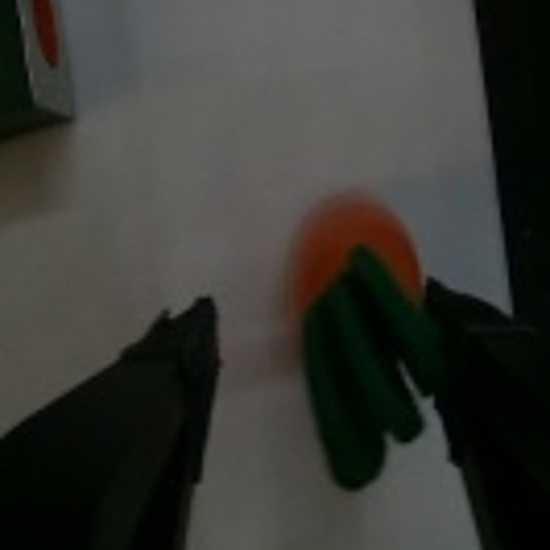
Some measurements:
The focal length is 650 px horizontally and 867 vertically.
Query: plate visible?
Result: nope
Query: What distance is point [39, 10] from the camera at?
Result: 16.2 cm
Query: For the log: distance between point [68, 477] and the white mat at [113, 295]?
Result: 11.8 cm
